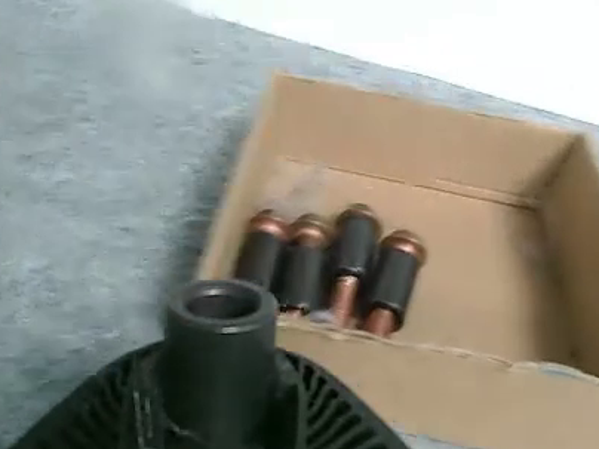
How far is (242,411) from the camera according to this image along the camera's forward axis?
10.8 cm

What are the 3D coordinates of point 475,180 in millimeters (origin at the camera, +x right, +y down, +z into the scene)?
(89, -23, 348)

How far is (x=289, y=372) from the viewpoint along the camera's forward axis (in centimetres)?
11.5

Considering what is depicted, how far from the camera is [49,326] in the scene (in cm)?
24.6

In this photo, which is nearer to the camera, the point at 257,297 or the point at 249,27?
the point at 257,297

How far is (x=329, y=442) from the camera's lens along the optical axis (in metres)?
0.099

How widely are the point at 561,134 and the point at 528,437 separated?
158 millimetres

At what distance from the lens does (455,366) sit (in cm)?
21.0

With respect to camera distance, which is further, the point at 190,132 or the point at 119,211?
the point at 190,132

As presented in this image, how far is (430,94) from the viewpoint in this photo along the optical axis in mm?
448

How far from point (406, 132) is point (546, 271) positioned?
93 millimetres

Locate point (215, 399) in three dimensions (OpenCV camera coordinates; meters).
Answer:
(-0.013, 0.028, 0.106)

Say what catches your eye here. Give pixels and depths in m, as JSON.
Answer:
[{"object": "black sleeve", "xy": [220, 388], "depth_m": 0.105}]

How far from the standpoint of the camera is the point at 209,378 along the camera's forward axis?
10.4 cm

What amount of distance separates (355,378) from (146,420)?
12.3 cm

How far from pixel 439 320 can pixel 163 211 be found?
133mm

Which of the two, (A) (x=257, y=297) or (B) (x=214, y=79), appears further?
(B) (x=214, y=79)

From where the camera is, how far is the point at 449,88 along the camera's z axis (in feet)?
1.506
